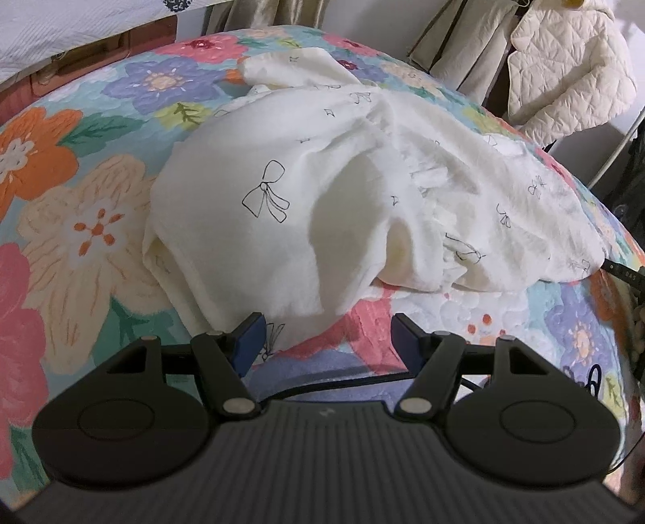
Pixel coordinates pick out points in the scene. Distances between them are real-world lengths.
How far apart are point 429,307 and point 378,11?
1.34 metres

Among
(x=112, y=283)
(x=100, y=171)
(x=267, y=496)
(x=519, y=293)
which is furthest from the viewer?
(x=519, y=293)

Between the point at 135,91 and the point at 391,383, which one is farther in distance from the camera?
the point at 135,91

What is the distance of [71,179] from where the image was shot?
17.3 cm

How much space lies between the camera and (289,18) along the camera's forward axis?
0.70 meters

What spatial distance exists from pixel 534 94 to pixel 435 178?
796mm

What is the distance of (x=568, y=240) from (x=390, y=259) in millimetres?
256

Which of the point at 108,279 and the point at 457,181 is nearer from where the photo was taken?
the point at 108,279

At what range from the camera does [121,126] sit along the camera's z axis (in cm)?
22.2

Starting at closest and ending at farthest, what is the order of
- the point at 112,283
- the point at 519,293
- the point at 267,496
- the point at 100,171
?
the point at 267,496 → the point at 112,283 → the point at 100,171 → the point at 519,293

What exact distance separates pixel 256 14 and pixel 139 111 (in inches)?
25.08

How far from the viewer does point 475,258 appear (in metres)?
0.21

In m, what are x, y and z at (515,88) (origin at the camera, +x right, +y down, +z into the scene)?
(0.580, -0.498, 0.679)

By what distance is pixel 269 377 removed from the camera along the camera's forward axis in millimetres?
141

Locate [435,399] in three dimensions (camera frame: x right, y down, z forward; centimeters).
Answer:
(2.6, 3.4, 6.1)

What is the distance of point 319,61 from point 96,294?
334mm

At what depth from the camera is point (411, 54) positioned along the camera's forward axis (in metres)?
0.93

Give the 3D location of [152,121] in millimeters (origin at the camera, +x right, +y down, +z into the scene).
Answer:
(-168, -128, 238)

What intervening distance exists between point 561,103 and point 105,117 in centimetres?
102.2

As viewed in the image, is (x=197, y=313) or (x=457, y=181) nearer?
(x=197, y=313)

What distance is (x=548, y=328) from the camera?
207 mm

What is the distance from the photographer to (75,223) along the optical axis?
155mm

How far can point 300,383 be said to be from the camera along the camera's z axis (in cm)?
14.3
